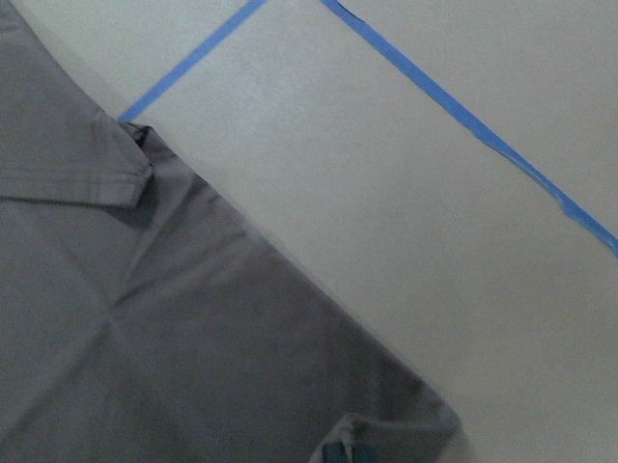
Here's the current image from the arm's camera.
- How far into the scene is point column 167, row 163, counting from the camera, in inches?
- It's roughly 12.5 in from the lens.
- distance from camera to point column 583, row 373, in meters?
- It's roughly 0.248 m from the lens.
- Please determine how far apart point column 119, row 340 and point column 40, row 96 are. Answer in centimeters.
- roughly 20.2 cm
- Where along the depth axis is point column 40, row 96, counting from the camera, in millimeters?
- Roughly 346 mm from the viewpoint.
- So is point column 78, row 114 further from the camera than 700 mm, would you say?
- No
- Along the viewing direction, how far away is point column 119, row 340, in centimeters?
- The depth is 29.2 cm.
